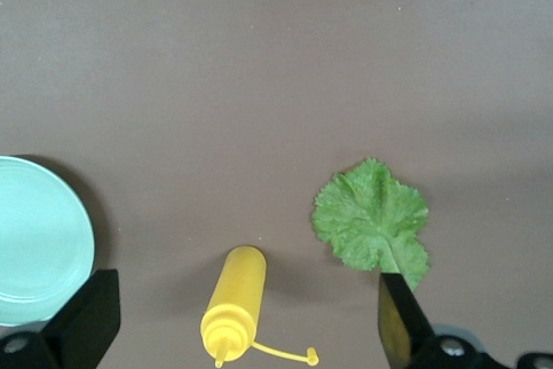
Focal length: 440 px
1. Suppose the yellow bottle located at (x=229, y=322) leans over sideways onto the lettuce leaf. Which side of the yellow bottle located at (x=229, y=322) should be propped, left or right, camera's view?
Right.
2. For someone behind the camera facing the same way, is the lettuce leaf on their left-hand side?
No.
3. If a horizontal line sweeps up the photo from its bottom edge, which would it touch first, the yellow bottle located at (x=229, y=322) or the lettuce leaf?
The yellow bottle.
4. If y grows downward from the top of the photo, does the yellow bottle located at (x=229, y=322) have a smaller y than the lettuce leaf?
No.
